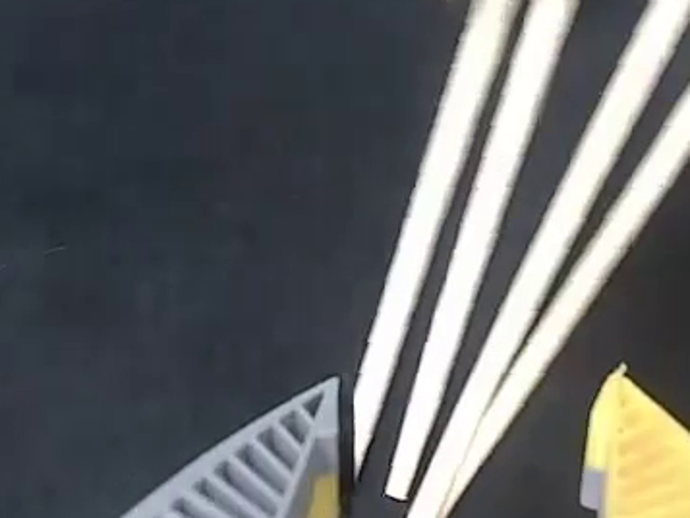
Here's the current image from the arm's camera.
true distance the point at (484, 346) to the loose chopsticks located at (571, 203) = 38mm
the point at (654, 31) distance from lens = 194mm
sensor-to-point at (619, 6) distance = 197mm
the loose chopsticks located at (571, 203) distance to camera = 196mm
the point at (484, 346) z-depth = 201mm
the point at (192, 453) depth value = 211mm
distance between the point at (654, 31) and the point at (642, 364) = 75mm
